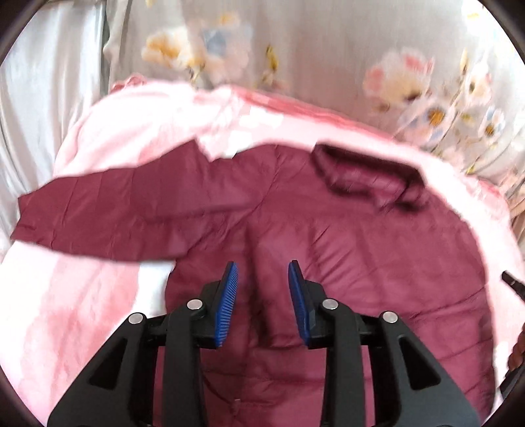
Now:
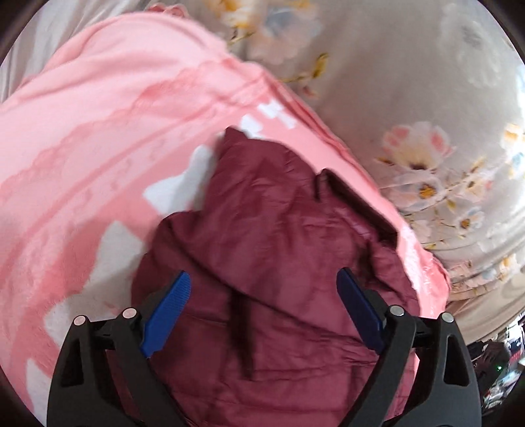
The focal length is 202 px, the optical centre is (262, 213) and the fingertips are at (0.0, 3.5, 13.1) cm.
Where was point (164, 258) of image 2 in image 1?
[187, 270]
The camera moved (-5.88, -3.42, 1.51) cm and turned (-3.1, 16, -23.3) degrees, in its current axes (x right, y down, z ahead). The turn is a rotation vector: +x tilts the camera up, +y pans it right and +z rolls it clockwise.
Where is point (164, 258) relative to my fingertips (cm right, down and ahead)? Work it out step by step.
Same point in image 1: (187, 270)
Lens distortion: significant, but it mostly cancels in the depth
With the camera's turn undone = (187, 270) rotated by (3.1, -16, 23.3) degrees = (98, 215)
Disparity in x = 98 - 164 = -66 px
Pixels from centre = 98 - 262 = -164 px
Depth = (focal length · move right - pixels from centre · move ahead) / disparity = (202 · (-5.88) - (-164) · 1.51) / (-66) = (-1187.76 - (-247.64)) / (-66) = -940.12 / (-66) = 14.2 cm
Right of the camera ≈ -7.6 cm
Down from the camera ≈ 3.5 cm
From the fingertips = (right, down, depth) - fingertips = (-7.6, 3.5, 14.2) - (0.0, 3.5, 13.1) = (-7.6, 0.0, 1.1) cm
Between the fingers? no
